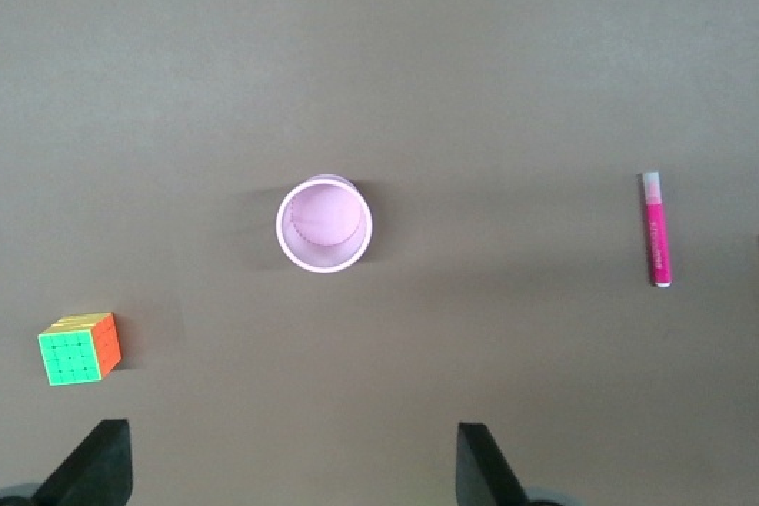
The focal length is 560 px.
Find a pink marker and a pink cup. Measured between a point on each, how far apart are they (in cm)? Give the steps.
Pink marker: pixel (659, 260), depth ≈ 61.5 cm
Pink cup: pixel (322, 217), depth ≈ 61.4 cm
Difference across the image ≈ 38.0 cm
Depth difference = 61.5 - 61.4 = 0.1 cm
Total distance = √(difference across the image² + depth difference²) = √(38.0² + 0.1²) = 38.0 cm
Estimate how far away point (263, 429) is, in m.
0.679
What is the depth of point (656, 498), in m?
0.687
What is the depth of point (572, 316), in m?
0.639
